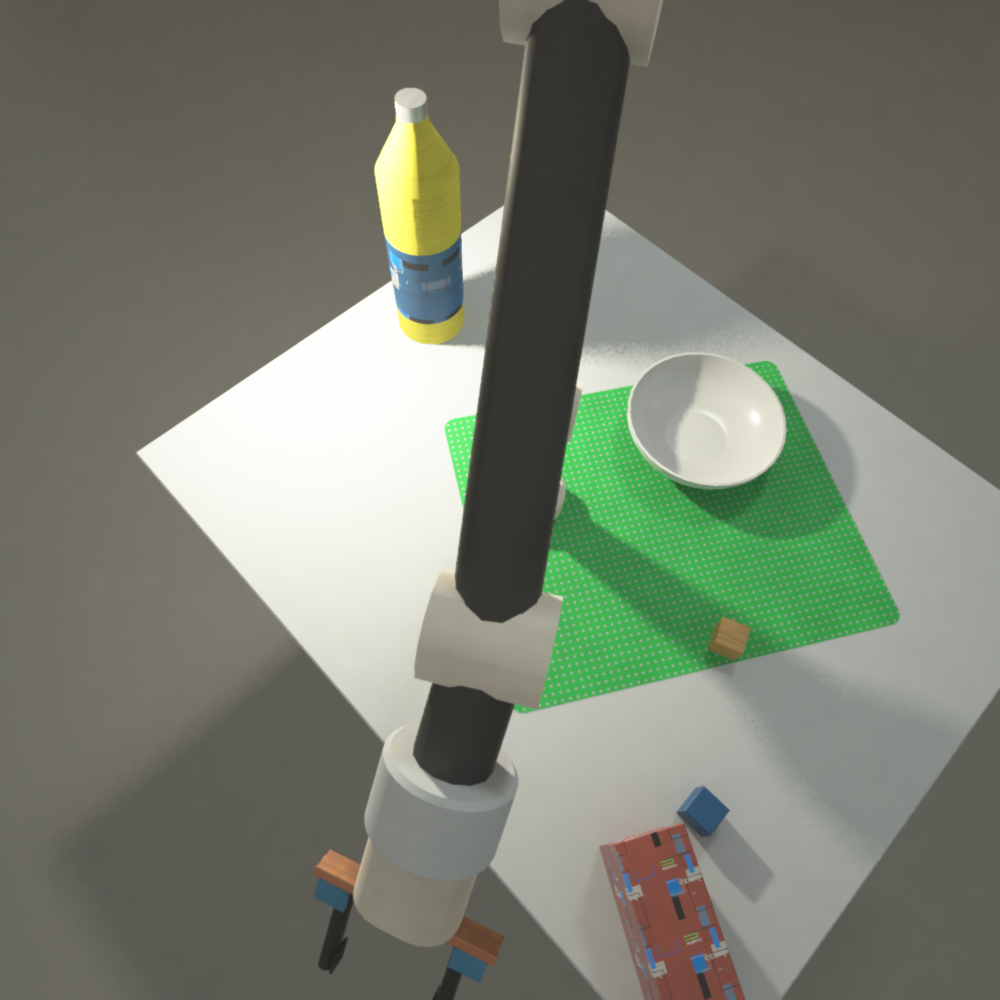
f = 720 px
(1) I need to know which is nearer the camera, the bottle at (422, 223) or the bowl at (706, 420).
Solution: The bottle.
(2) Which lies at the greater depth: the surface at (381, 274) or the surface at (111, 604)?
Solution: The surface at (381, 274).
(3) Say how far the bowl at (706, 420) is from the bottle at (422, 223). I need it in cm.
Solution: 41 cm.
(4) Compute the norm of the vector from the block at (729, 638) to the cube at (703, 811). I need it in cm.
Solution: 17 cm.
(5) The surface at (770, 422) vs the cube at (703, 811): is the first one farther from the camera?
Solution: Yes.
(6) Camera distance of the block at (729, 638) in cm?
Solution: 74 cm.
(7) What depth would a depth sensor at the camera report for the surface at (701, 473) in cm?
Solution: 85 cm.
